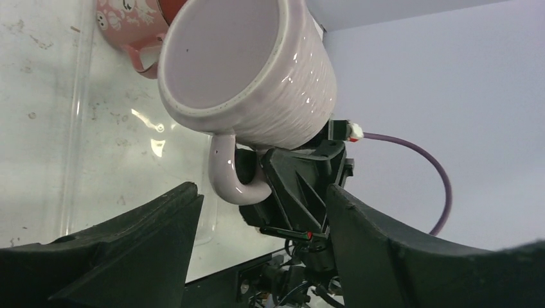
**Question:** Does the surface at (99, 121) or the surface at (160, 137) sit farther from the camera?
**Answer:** The surface at (160, 137).

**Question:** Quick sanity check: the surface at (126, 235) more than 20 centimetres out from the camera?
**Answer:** No.

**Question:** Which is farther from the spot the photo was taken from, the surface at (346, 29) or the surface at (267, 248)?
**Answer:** The surface at (346, 29).

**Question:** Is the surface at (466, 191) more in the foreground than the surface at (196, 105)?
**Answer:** No.

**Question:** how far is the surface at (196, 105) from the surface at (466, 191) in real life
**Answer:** About 83.2 centimetres.

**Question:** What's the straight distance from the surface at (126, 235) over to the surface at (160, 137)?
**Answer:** About 36.9 centimetres.

